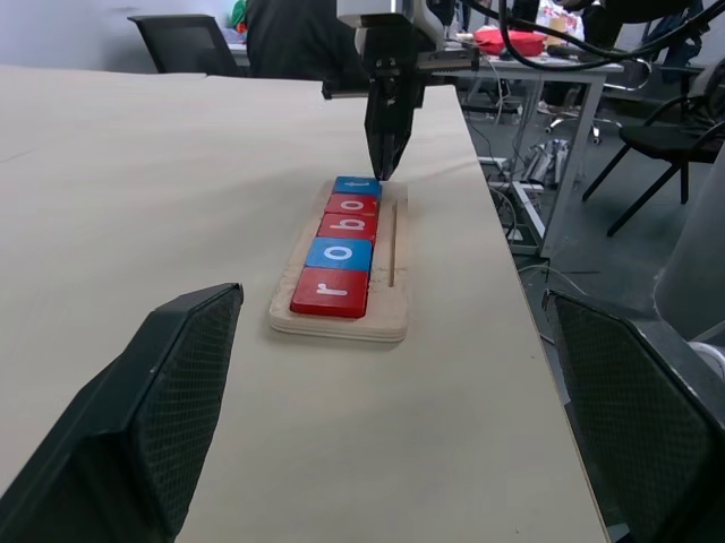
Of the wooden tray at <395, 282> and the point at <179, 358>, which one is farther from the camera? the wooden tray at <395, 282>
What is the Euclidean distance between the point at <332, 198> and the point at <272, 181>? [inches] 3.1 in
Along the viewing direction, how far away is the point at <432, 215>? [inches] 12.4 in
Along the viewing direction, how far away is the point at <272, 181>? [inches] 14.0 in
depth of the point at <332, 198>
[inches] 11.9 in
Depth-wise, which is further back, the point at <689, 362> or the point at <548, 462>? the point at <548, 462>
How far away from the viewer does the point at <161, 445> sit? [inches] 2.5 in
